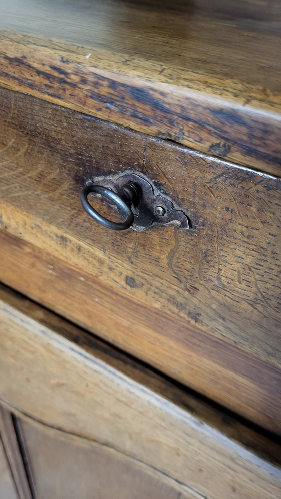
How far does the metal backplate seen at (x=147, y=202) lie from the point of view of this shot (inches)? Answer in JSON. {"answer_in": 13}
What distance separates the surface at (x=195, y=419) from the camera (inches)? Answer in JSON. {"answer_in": 16}
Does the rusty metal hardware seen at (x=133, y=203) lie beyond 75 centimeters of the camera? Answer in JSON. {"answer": false}
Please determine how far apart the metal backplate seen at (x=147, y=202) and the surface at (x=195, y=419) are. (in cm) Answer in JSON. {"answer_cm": 17}
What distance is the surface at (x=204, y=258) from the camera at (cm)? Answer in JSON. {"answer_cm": 33}
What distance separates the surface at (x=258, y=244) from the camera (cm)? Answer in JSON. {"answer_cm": 30}
